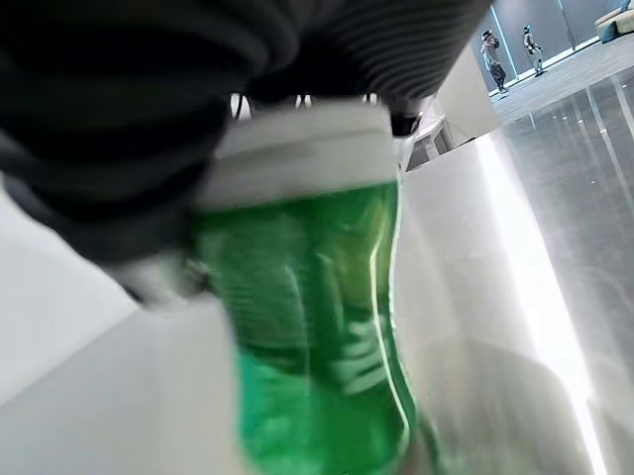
The z-distance from the camera to the spot at pixel x=56, y=339 is 0.475m.
Looking through the camera, the spot at pixel x=93, y=291 is about 0.540m away.
Measured in 3D, the distance from the spot at pixel x=215, y=260 to the spot at pixel x=93, y=291 is 0.572m.
The depth of the spot at pixel x=278, y=319 is 0.088m.
The segment joining the spot at pixel x=56, y=339 and the spot at pixel x=592, y=364 has a length of 0.611m.
